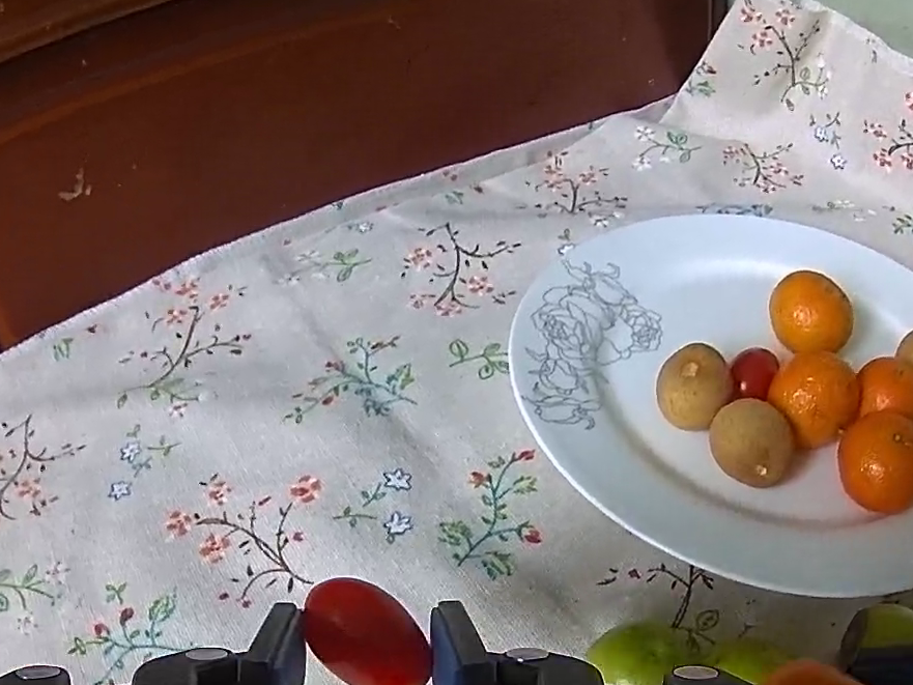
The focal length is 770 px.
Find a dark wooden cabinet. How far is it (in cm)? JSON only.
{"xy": [321, 62], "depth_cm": 31.9}
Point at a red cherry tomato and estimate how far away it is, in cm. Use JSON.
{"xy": [368, 653], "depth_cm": 14.9}
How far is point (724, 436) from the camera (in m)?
0.223
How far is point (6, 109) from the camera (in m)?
0.271
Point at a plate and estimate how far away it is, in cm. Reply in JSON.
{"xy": [580, 383], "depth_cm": 26.3}
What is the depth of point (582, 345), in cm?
27.8
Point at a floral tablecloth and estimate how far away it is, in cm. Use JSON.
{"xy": [187, 466], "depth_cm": 27.7}
